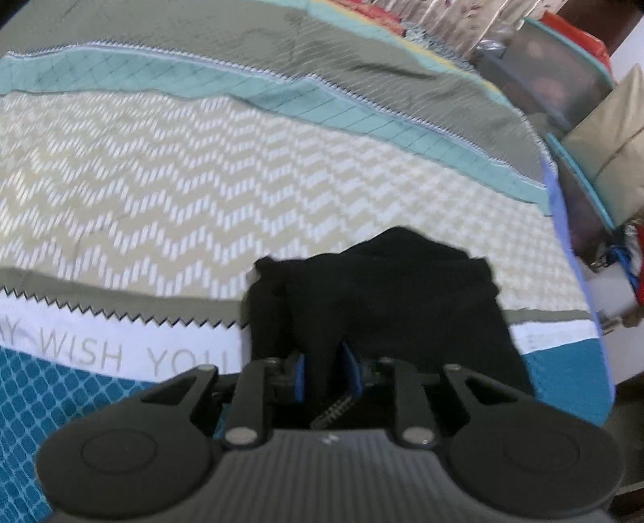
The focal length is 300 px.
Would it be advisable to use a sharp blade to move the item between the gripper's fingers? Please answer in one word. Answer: No
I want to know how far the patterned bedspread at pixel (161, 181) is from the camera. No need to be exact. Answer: 220 millimetres.
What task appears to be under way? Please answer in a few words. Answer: Handling or folding black fabric
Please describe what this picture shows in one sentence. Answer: A black two-fingered gripper is positioned at a piece of black fabric lying on a patterned bed covering in blue, grey, beige and white, with storage containers in the background.
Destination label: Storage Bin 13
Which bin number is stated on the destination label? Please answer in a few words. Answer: Bin 13
